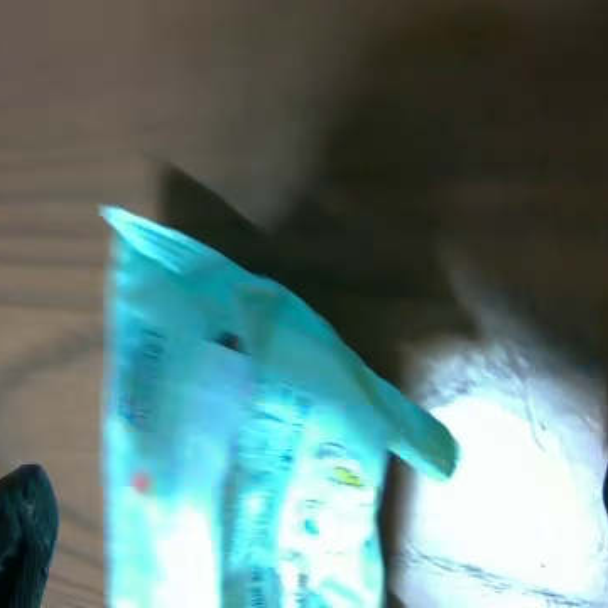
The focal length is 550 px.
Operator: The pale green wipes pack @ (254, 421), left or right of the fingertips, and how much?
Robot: I'd say 0.01 m to the left.
